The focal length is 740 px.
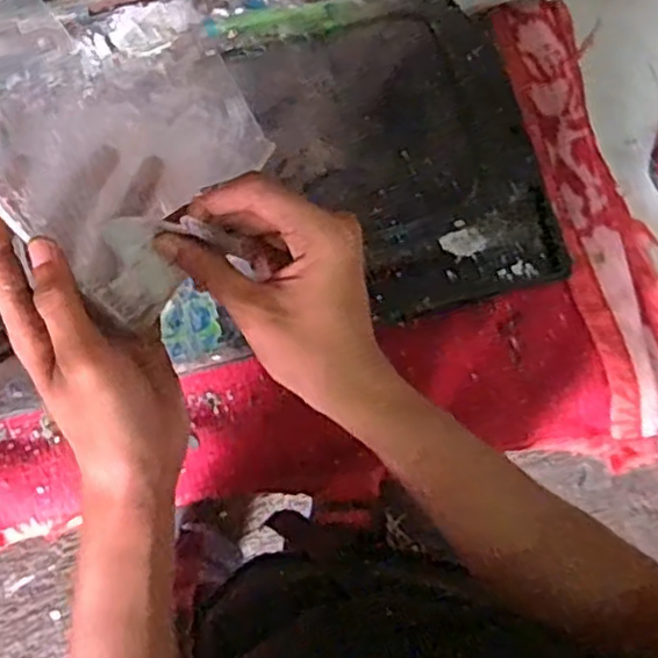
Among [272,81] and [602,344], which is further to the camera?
[602,344]

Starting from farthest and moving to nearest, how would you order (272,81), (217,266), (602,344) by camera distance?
(602,344)
(272,81)
(217,266)

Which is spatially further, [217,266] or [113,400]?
[217,266]

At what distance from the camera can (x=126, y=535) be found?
1.091 feet

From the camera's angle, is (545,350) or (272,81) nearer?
(272,81)

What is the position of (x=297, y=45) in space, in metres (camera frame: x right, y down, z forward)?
(-0.034, -0.279, 0.700)

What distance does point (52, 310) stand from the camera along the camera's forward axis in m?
0.307

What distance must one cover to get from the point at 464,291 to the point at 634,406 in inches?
7.62

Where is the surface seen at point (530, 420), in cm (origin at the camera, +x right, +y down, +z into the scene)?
(18.2, 8.0, 78.8)

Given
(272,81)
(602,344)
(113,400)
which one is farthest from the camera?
(602,344)

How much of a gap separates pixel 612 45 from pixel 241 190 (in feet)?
2.139

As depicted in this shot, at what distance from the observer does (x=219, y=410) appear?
2.345ft

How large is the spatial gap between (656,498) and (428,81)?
1037 millimetres

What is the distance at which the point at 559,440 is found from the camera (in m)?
0.791

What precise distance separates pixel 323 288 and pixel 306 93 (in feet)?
1.351

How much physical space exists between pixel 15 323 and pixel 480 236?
0.486 meters

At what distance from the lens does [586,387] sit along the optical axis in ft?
2.550

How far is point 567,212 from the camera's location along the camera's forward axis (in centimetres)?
77.3

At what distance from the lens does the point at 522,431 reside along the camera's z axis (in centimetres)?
78.9

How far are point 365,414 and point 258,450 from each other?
1.192 feet

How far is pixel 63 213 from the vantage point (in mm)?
328

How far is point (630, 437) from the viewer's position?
2.569 feet

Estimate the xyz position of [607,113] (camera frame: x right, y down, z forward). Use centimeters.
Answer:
(27.9, -23.3, 82.6)
